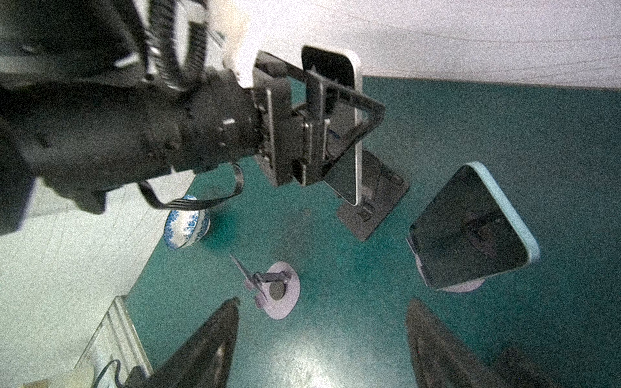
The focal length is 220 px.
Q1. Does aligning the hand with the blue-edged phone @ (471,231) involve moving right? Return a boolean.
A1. true

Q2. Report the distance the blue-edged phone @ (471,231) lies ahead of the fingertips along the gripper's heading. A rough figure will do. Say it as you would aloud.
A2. seven centimetres

